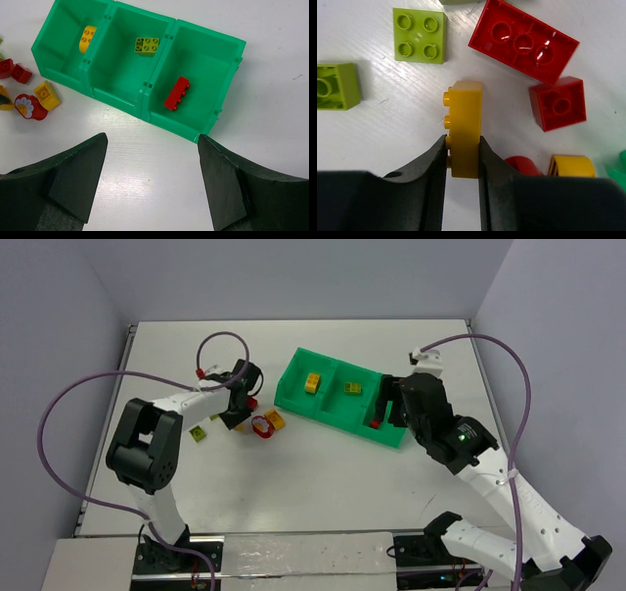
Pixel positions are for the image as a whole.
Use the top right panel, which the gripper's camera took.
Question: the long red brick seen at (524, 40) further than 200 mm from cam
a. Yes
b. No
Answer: b

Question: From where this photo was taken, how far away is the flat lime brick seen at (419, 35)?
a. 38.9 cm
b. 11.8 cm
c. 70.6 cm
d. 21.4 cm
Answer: b

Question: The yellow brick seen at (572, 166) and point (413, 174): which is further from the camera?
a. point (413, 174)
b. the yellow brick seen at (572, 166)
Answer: b

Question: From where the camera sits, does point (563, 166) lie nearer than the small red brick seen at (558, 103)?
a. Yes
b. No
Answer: b

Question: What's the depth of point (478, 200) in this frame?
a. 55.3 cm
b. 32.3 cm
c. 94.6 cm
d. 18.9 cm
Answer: d

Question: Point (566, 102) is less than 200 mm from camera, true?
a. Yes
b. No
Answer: a

